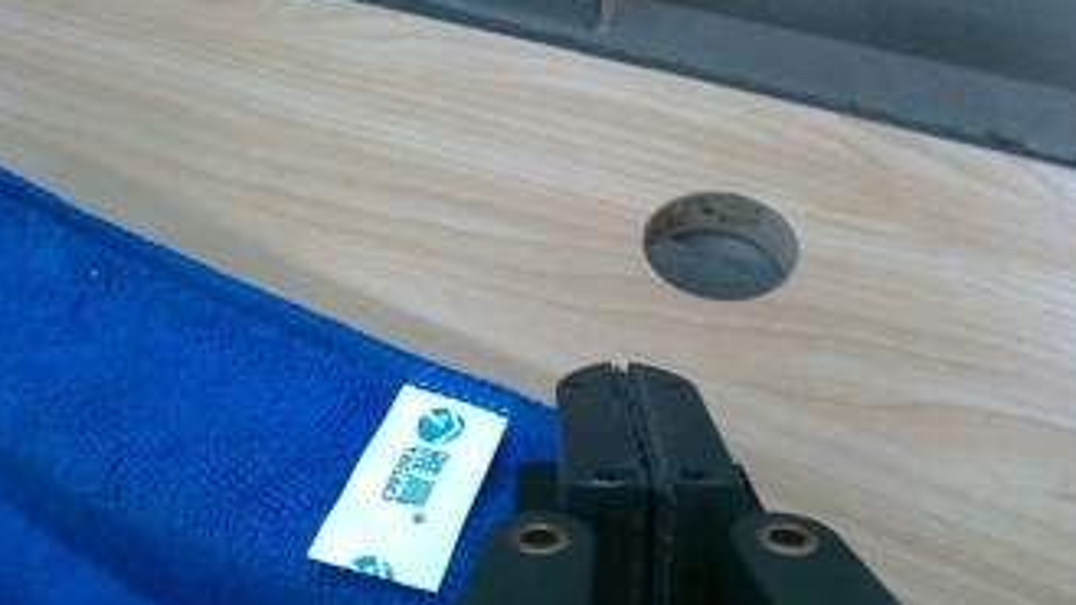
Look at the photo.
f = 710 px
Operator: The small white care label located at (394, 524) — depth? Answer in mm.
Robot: 164 mm.
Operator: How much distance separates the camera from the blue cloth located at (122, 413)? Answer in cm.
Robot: 19.0 cm.
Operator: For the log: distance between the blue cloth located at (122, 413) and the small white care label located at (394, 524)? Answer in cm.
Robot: 8.7 cm.
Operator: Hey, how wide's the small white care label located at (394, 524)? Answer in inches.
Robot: 1.2 in.
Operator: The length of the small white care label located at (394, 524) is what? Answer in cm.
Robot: 4.8 cm.
